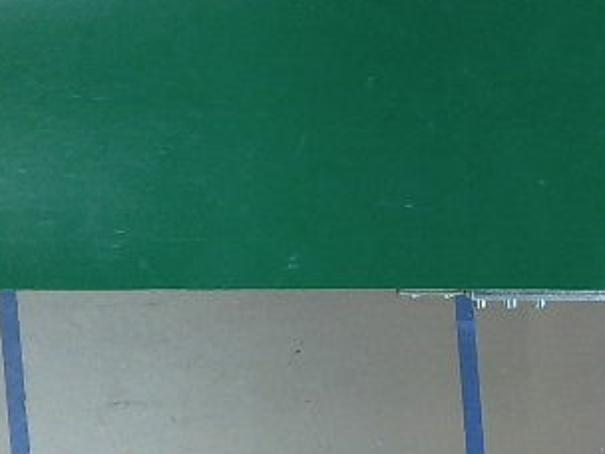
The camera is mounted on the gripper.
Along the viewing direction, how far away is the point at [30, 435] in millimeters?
531
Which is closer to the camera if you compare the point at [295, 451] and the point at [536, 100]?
point at [536, 100]
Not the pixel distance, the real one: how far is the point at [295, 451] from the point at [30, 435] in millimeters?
143
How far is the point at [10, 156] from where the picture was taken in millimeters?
453
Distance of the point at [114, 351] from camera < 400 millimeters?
no
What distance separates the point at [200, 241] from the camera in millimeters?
446
